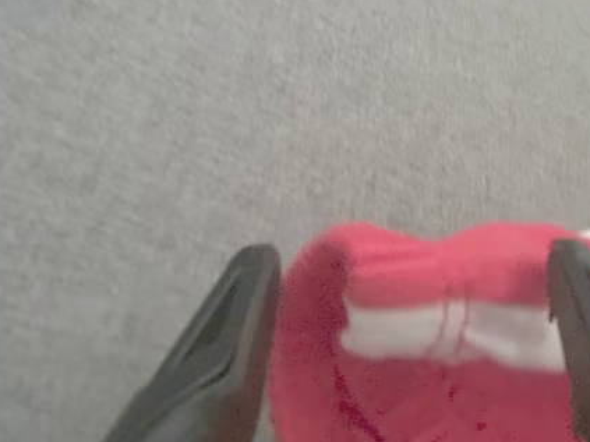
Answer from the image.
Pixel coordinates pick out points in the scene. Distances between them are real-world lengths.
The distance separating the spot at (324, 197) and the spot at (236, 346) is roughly 3.5 inches.
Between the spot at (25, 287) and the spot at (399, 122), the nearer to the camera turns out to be the spot at (25, 287).
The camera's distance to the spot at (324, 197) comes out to 6.8 inches.
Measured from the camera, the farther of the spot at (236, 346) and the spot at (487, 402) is the spot at (487, 402).
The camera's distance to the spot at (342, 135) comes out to 7.3 inches.
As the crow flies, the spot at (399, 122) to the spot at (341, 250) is 4.0 inches.
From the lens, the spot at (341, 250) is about 4.1 inches away.
